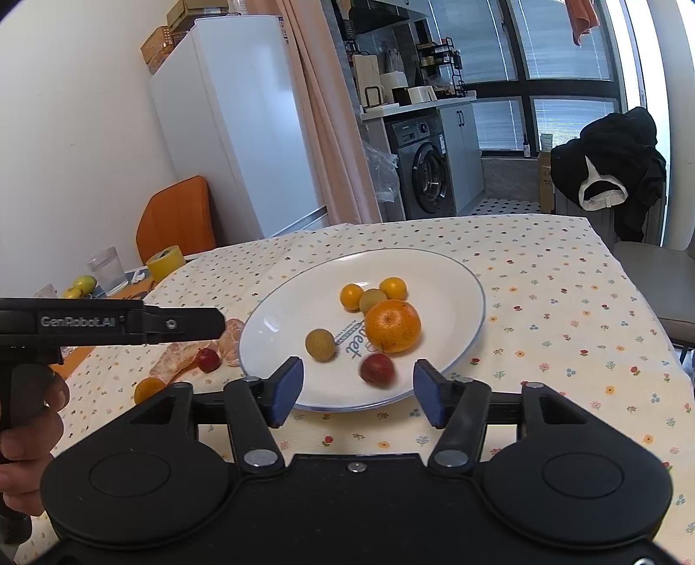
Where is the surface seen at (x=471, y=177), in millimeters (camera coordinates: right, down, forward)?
(899, -864, 2333)

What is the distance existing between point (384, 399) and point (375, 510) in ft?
0.457

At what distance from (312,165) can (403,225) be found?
0.845 metres

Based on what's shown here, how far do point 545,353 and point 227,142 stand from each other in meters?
1.059

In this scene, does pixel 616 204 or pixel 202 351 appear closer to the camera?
pixel 202 351

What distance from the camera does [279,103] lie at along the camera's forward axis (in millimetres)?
1032

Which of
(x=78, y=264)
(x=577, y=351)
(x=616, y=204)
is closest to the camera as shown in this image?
(x=577, y=351)

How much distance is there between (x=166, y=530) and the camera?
0.033 metres

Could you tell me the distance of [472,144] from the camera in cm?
228.3

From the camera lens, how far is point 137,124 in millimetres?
1057

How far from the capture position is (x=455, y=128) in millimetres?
2047

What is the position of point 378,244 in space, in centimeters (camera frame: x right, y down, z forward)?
(3.0, -6.1, 46.3)

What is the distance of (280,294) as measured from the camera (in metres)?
0.326

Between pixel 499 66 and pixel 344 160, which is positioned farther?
pixel 499 66

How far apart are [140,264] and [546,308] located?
149.0cm

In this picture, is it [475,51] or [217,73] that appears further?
[475,51]

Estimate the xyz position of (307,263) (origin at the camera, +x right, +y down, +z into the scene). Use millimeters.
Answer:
(-71, -35, 465)

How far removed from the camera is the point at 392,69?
2.156 metres

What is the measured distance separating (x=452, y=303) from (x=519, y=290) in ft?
0.260

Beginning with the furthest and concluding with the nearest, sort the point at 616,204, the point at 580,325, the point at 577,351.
the point at 616,204 → the point at 580,325 → the point at 577,351

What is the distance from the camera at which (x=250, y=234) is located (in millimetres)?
1114

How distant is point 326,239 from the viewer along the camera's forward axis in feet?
1.731

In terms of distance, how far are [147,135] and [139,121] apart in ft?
0.278
